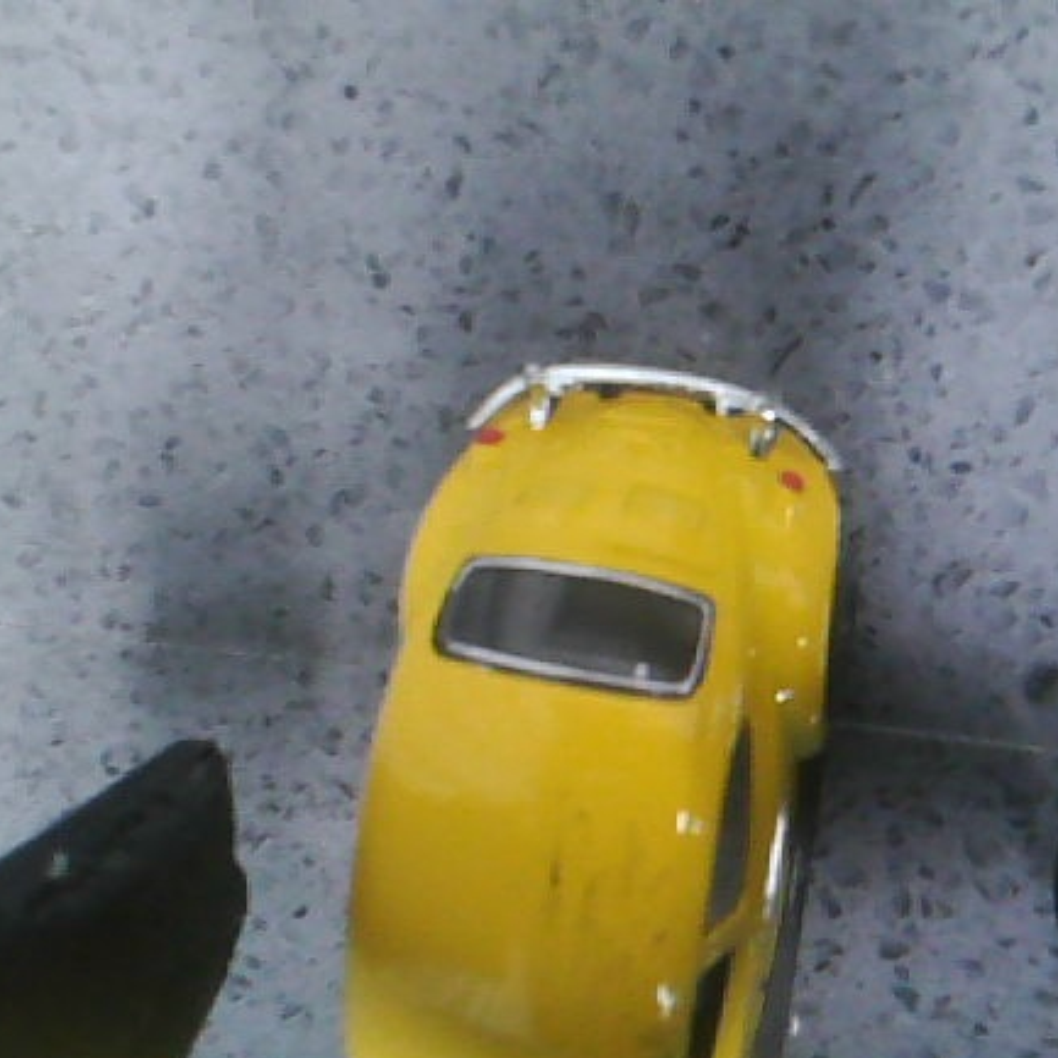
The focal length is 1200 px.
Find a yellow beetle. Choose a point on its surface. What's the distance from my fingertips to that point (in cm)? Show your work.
Where the fingertips would meet: pixel (635, 880), depth ≈ 11.6 cm
Yellow beetle: pixel (590, 831), depth ≈ 9.9 cm
Ahead = object depth − fingertip depth = 9.9 − 11.6 = -1.7 cm
Right of the fingertips ≈ -0.4 cm
Down from the fingertips ≈ -0.9 cm
Distance = √(ahead² + right² + down²) = √((-1.7)² + (-0.4)² + (-0.9)²) = 2.0 cm
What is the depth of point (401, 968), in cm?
10.4
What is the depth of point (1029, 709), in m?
0.13
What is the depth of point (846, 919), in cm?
13.6
